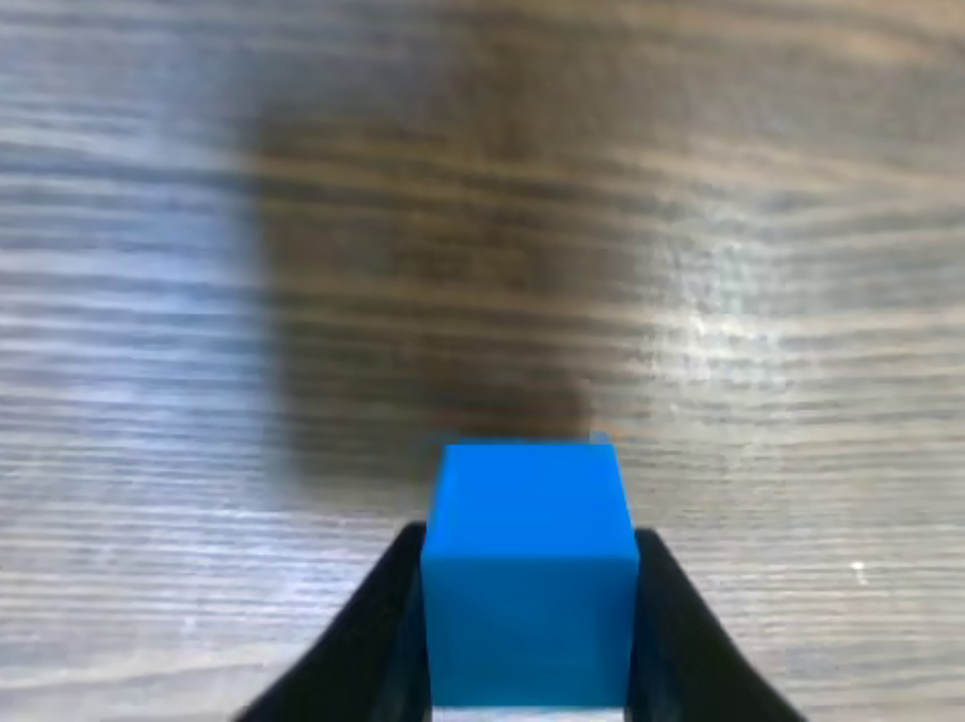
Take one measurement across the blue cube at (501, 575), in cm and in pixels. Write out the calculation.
Physical size ≈ 2.5 cm
Edge pixels: (423, 575), (637, 575)
Size in the image = 637 - 423 = 214 px
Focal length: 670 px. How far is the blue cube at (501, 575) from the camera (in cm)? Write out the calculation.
Depth = focal length * physical size / size in the image = 670 * 2.5 / 214 = 7.8 cm
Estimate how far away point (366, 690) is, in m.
0.061
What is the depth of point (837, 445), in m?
0.115
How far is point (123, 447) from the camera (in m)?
0.109
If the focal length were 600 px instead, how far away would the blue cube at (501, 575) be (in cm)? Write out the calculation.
Depth = focal length * physical size / size in the image = 600 * 2.5 / 214 = 7.0 cm
